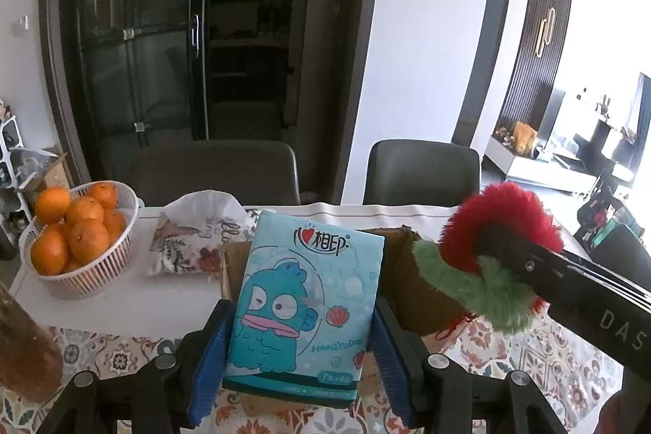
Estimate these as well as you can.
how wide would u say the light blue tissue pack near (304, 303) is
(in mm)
51 mm

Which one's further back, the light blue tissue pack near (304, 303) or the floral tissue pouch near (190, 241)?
The more distant is the floral tissue pouch.

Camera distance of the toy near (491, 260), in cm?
12.2 cm or so.

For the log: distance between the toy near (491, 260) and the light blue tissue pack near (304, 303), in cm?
They're about 9.4 cm apart.

